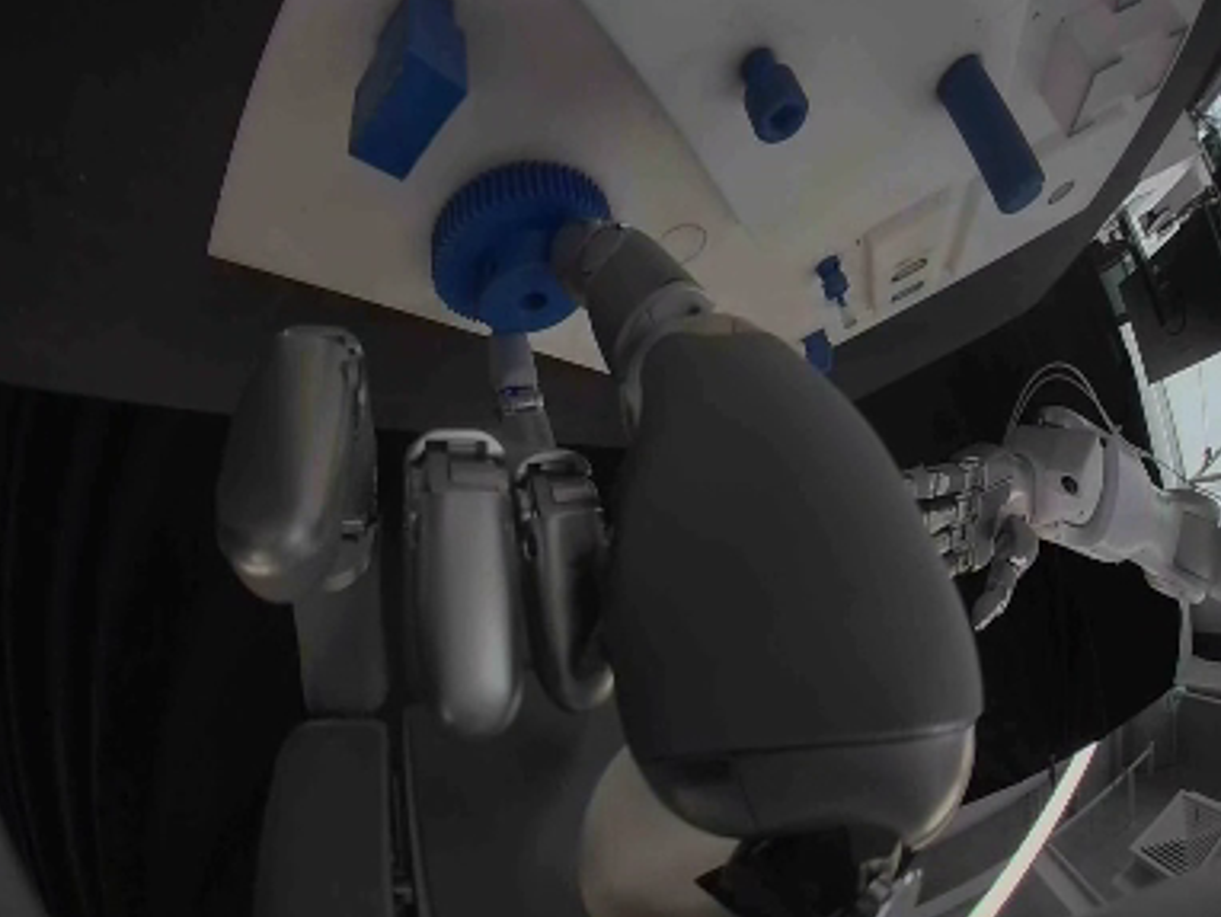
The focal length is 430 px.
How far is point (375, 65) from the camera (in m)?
0.067
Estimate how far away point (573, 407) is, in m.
0.307
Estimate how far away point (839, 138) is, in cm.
11.5
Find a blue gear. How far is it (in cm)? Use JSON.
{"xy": [519, 247], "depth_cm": 12.2}
